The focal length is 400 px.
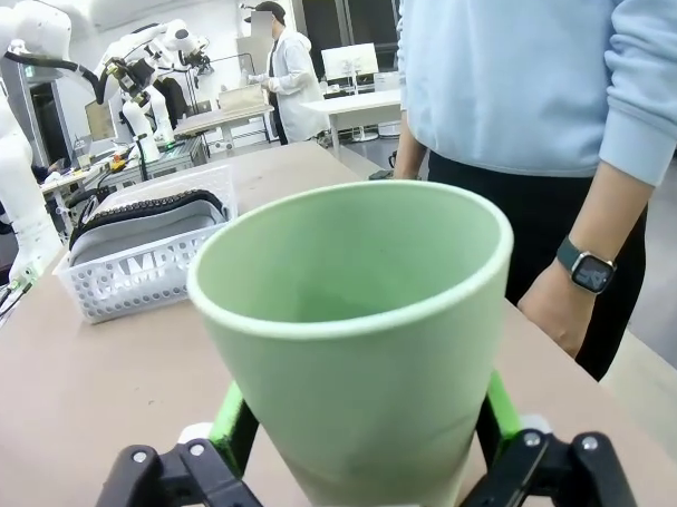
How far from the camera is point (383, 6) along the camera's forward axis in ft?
19.408

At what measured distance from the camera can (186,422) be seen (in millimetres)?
255

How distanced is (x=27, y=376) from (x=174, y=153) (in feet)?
7.241

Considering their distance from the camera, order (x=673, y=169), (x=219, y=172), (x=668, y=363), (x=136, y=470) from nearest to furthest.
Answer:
(x=136, y=470), (x=219, y=172), (x=668, y=363), (x=673, y=169)

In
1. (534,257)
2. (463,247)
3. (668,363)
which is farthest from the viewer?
(668,363)

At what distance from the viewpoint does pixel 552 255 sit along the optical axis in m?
0.443

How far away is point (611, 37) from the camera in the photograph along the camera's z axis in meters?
0.281

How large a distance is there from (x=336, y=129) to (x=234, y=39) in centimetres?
472.5

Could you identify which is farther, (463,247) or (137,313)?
(137,313)

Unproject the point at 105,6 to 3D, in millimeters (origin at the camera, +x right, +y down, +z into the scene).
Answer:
(-2892, -3068, 3723)

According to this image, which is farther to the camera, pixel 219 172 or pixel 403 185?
pixel 219 172

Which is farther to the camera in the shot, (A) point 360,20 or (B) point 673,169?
(A) point 360,20

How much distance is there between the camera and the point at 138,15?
4.747 m

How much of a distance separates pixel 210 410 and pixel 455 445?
21.6cm

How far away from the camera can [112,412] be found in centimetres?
26.9

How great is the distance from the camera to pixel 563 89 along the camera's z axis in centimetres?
33.3

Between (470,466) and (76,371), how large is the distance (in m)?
0.351

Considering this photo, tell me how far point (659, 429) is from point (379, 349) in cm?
148.3

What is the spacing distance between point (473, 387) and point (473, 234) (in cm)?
4.5

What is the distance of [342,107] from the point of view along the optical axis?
1.778 meters

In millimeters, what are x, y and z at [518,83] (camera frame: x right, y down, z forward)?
(183, -176, 360)

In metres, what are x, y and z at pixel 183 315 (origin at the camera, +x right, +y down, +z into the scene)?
(-0.157, 0.063, 0.385)

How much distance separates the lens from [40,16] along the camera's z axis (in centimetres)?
69.6
